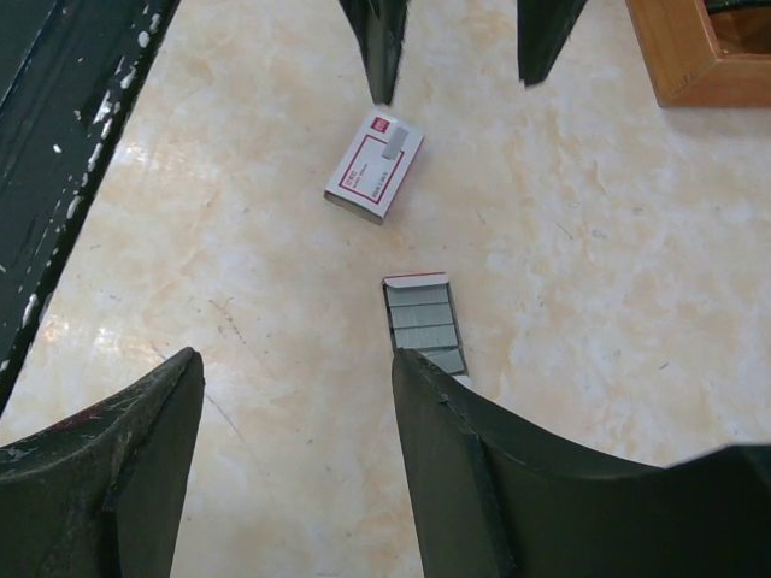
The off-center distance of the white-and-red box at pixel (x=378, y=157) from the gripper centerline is 0.045 m right.
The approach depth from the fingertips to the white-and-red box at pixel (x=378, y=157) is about 0.195 m.
